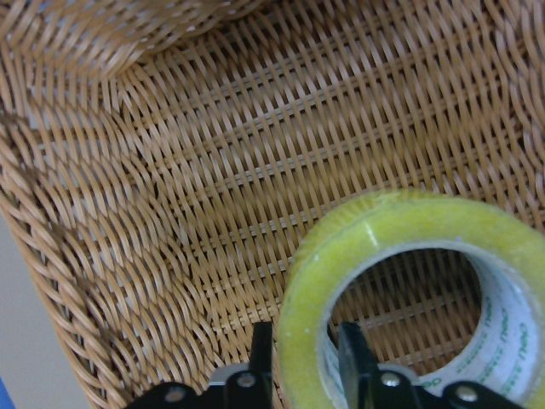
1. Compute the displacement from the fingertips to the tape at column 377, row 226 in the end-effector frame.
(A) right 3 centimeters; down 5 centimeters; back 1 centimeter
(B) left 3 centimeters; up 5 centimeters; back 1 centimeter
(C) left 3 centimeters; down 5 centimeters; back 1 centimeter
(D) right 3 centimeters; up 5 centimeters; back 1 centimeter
(D)
